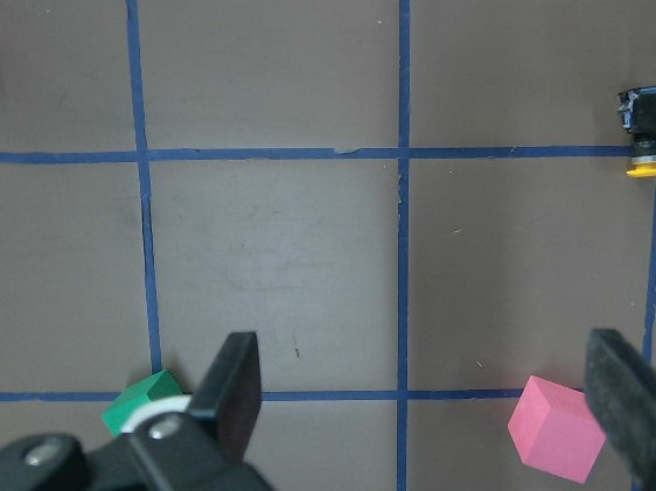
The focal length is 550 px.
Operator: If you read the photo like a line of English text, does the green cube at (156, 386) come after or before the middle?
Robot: before
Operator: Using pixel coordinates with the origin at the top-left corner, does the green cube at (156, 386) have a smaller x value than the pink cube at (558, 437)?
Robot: yes
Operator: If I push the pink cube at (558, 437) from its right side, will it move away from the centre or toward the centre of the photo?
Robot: toward the centre
